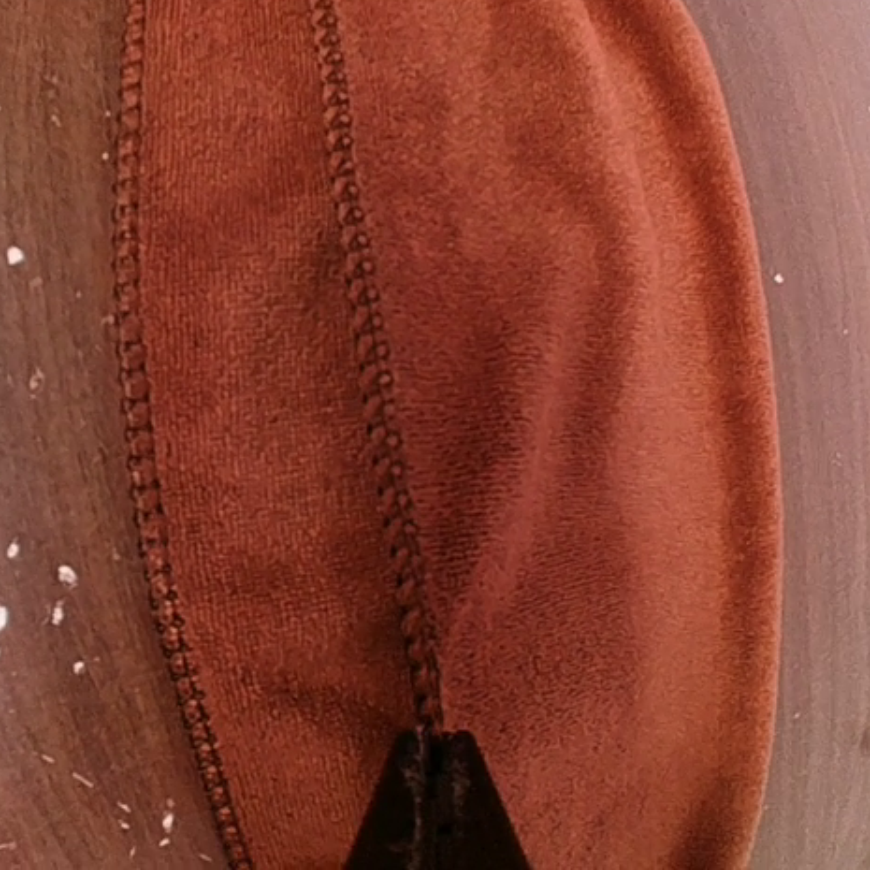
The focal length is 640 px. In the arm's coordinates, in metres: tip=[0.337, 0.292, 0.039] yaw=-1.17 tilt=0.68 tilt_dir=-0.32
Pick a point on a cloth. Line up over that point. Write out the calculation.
Cloth: at (444, 313)
Going straight down, the gripper lands at: (382, 714)
Offset right in the picture ≈ 0.013 m
Offset up in the picture ≈ 0.076 m
Picture right, in the arm's axes = (cos(yaw), sin(yaw)) = (cos(-1.17), sin(-1.17)) = (0.390, -0.921)
Picture up, in the arm's axes = (-sin(yaw), cos(yaw)) = (0.921, 0.390)
Move = offset right * picture right + offset up * picture up = 0.013 * (0.390, -0.921) + 0.076 * (0.921, 0.390) = (0.075, 0.018) m
New position = tip + move = (0.337, 0.292) + (0.075, 0.018) = (0.412, 0.310) m
Distance to move = sqrt(0.075^2 + 0.018^2) = 0.077 m
Lined up to begin with (within 0.02 m)? 0.077 >= 0.02, so no
